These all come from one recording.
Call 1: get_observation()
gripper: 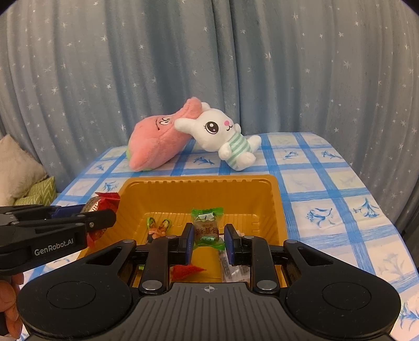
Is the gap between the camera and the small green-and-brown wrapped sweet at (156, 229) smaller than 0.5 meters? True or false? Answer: true
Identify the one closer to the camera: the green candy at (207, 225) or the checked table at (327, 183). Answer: the green candy
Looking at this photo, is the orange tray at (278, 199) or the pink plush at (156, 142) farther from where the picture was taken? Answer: the pink plush
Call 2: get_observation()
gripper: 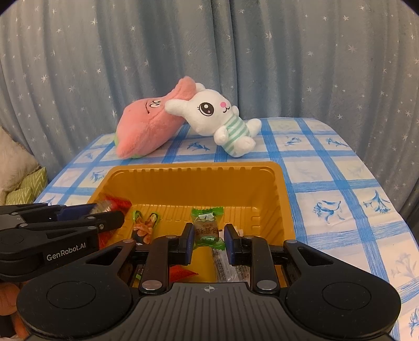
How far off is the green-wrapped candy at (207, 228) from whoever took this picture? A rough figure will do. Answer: 0.14 meters
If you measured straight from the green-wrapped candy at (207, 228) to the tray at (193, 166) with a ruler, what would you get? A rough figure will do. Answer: 0.15 meters
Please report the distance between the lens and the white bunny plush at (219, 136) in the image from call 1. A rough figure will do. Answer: 0.40 meters
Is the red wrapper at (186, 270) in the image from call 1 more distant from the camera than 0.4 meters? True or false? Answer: false
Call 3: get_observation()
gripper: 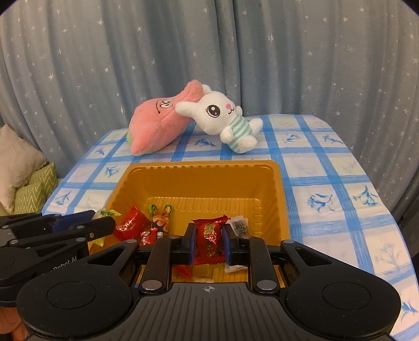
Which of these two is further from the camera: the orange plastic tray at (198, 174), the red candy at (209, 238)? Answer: the orange plastic tray
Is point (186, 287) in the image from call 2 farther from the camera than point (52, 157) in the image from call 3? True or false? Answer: false
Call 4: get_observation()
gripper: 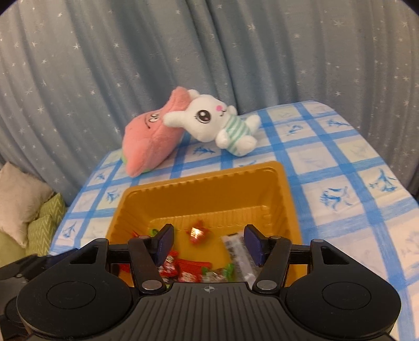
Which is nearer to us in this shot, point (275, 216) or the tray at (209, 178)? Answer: point (275, 216)
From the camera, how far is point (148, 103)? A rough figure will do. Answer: 0.64 meters
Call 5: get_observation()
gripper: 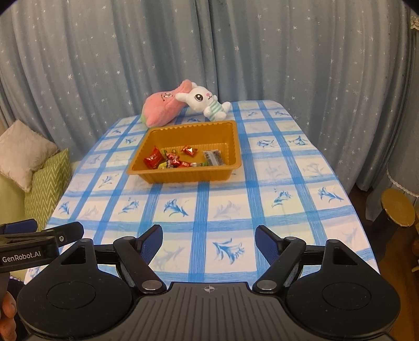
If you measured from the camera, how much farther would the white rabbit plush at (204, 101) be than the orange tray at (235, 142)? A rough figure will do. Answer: 0.16 meters
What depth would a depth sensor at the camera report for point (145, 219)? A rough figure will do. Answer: 0.41 meters
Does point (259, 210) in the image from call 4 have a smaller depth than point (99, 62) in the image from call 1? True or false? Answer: true
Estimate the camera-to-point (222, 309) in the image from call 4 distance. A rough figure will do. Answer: 0.05 meters
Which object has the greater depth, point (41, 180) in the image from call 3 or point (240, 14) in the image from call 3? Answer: point (41, 180) in the image from call 3
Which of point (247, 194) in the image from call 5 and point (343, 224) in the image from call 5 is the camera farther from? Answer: point (247, 194) in the image from call 5
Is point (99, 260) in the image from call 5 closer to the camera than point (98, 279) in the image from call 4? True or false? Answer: false
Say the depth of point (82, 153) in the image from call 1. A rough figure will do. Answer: 0.80 meters
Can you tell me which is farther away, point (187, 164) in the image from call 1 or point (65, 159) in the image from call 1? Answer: point (65, 159) in the image from call 1
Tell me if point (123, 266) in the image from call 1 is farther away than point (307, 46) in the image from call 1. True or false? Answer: false
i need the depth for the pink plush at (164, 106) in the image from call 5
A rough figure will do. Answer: 0.67 meters
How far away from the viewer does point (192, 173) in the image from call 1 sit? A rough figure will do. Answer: 0.48 meters
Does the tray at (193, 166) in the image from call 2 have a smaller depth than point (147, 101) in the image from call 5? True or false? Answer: true
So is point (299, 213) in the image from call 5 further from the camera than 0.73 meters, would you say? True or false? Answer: false
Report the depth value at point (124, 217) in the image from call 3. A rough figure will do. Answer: 0.31 meters
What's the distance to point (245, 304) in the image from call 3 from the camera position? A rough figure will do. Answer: 0.05 meters
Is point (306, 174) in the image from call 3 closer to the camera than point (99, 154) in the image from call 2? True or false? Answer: true
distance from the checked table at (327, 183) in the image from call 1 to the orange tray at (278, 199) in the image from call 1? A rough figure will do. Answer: 0.19 meters
